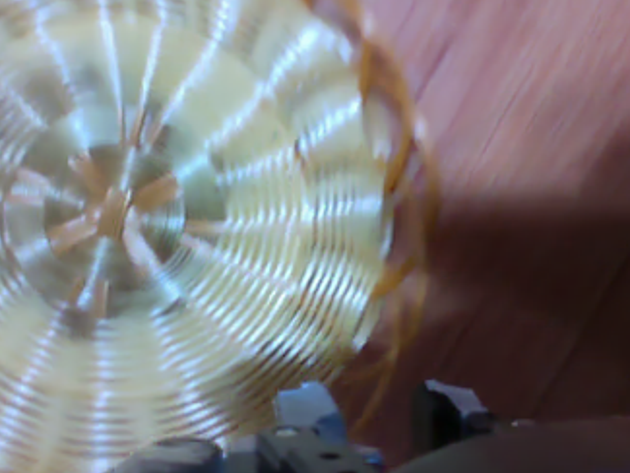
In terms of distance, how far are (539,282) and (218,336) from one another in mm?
119

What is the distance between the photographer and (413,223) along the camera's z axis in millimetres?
325

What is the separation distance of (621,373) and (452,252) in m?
0.075

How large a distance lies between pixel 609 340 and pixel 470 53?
0.116m

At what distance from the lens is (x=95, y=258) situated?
0.322 m

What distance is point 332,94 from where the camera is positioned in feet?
1.037

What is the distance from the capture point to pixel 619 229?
1.073ft

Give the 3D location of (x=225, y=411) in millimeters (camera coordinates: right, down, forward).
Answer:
(-33, 66, 329)

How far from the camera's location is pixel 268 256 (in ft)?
1.060

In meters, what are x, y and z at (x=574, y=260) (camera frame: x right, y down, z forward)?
(0.093, 0.009, 0.328)

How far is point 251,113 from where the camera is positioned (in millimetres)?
316

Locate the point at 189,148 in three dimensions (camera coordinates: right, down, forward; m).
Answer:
(-0.046, -0.032, 0.317)

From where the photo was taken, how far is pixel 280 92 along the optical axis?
315 millimetres

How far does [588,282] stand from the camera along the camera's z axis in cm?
33.0

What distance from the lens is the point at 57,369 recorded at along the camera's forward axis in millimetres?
327

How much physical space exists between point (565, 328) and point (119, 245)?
0.166m

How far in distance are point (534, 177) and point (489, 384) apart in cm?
7.8

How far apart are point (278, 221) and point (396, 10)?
0.281 ft
